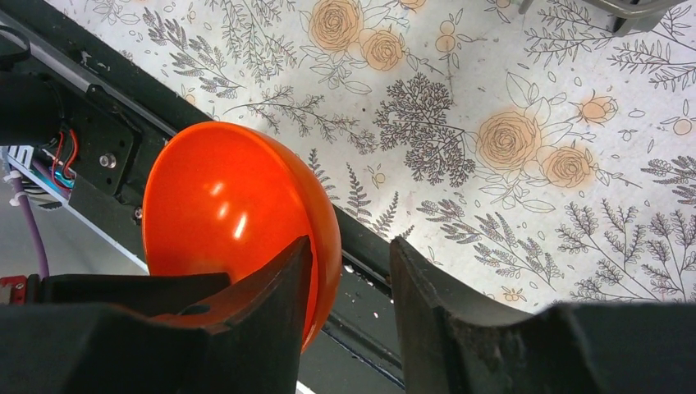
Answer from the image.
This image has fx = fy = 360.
Query: If you measured from the camera, would the bowl at (230, 213) or the surface at (434, 332) be closer?
Result: The nearer one is the surface at (434, 332).
Query: distance camera the surface at (278, 215)
Result: 6.8 in or so.
Query: How far from the surface at (214, 139) is the bowl at (230, 213)?
Result: 1.9 in
Query: I want to know how far the surface at (47, 48) is from the camera.
Result: Maybe 12.9 in.
Query: How far does the camera sit from the surface at (226, 107)?
Result: Looks like 11.4 in.
Query: What distance is the surface at (483, 30) from the camera at?
Result: Its depth is about 9.0 in.
